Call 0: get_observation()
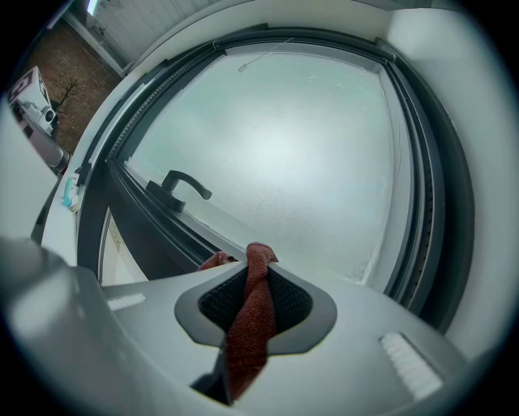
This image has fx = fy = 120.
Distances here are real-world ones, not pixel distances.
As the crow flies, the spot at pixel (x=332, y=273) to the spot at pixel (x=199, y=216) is 23.6 cm.
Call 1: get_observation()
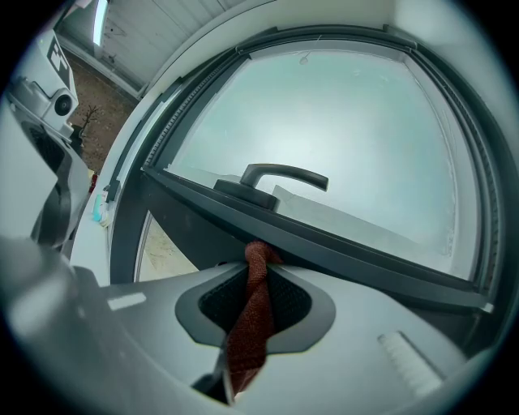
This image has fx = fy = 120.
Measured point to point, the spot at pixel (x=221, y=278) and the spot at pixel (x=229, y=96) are 54.5 cm apart.
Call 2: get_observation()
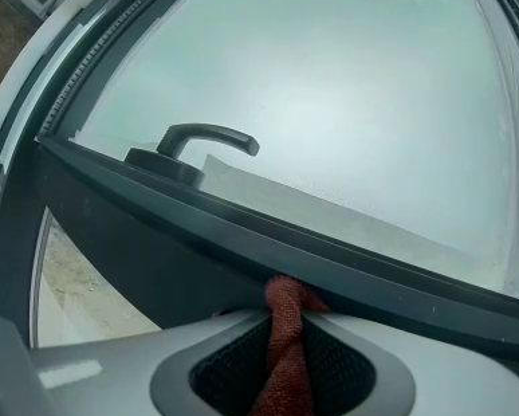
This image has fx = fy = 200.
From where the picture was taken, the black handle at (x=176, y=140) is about 21.7 cm away.
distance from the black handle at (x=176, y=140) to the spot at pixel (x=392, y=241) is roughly 24.3 cm
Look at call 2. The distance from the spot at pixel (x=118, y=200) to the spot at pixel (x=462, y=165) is 33.5 cm.
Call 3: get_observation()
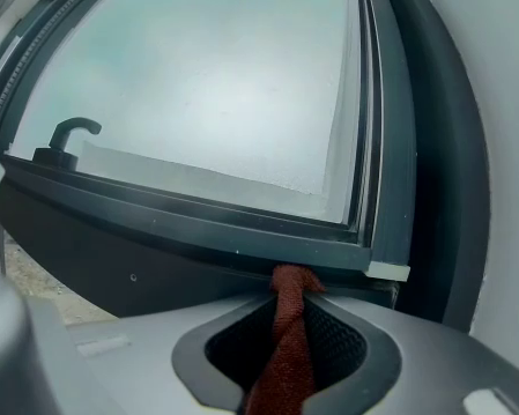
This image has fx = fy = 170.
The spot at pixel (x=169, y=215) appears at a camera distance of 10.0 cm.
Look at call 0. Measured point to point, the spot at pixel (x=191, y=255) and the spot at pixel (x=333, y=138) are 29.2 cm apart.
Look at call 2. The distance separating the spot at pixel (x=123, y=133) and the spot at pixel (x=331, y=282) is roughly 39.5 cm.
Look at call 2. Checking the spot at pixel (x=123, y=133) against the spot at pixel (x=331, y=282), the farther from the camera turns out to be the spot at pixel (x=123, y=133).
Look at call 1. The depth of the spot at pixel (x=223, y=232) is 13.9 cm.
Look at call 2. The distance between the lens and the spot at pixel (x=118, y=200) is 16.7 cm.
